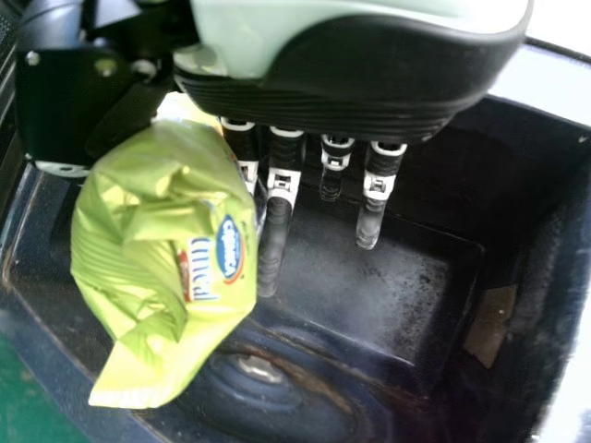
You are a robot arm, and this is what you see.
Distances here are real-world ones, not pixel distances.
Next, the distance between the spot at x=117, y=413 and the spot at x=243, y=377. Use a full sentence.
Going straight from the spot at x=117, y=413 to the spot at x=243, y=377 covers 11.3 cm.
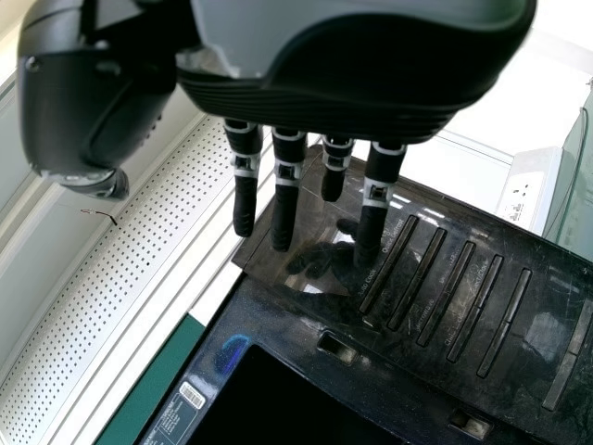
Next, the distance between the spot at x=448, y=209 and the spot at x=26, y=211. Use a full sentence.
Going straight from the spot at x=448, y=209 to the spot at x=26, y=211 covers 87.1 cm.
